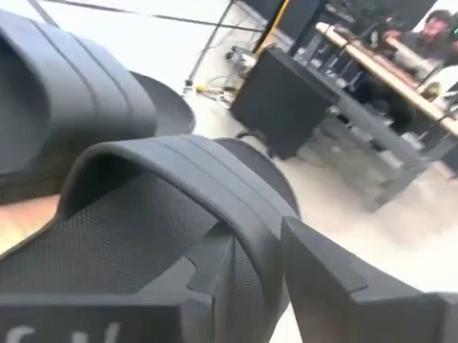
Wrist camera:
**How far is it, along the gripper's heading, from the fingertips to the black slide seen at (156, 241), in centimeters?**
3.7 centimeters

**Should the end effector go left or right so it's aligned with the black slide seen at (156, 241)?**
Left

